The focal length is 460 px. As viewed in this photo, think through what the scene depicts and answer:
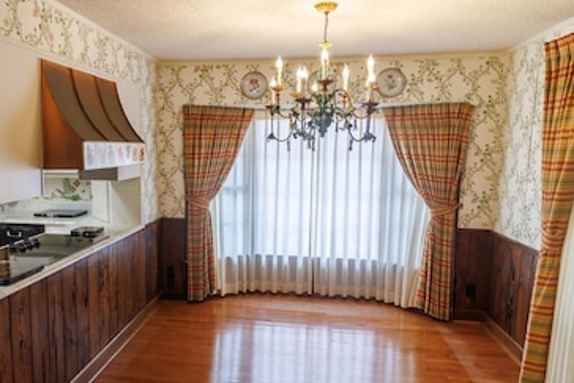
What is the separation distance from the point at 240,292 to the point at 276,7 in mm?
3216

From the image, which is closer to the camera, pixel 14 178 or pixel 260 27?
pixel 14 178

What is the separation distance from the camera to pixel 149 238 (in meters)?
4.51

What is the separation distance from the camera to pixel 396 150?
4.83 meters

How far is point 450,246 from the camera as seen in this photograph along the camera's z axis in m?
4.76

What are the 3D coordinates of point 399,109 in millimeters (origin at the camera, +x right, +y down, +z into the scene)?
(1066, -800, 4806)

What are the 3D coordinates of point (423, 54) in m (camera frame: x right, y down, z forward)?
(1.25, -1.30, 4.70)

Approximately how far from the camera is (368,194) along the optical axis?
505cm

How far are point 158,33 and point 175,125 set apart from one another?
1.35 metres

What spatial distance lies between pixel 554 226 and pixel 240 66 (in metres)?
3.06

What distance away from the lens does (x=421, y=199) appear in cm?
489

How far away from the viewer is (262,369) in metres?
3.44

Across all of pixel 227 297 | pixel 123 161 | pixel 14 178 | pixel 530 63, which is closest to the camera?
pixel 14 178

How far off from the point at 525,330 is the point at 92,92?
3.83 metres

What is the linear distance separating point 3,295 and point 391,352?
120 inches

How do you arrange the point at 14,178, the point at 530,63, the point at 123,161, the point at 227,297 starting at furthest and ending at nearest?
the point at 227,297
the point at 530,63
the point at 123,161
the point at 14,178

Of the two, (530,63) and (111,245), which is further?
(530,63)

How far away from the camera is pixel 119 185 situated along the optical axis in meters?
4.23

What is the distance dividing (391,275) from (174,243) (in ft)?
7.79

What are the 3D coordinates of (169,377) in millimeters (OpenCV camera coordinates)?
(-878, 1382, 3218)

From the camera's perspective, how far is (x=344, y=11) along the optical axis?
10.5 ft

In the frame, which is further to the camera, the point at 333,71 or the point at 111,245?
the point at 333,71

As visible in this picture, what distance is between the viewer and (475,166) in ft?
15.7
